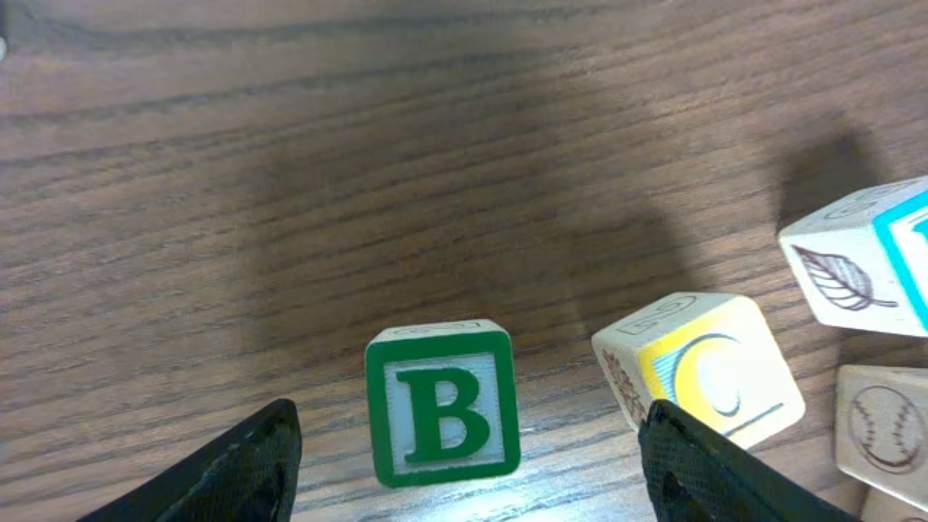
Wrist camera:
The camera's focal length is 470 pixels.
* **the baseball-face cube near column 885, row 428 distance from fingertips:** 108 mm
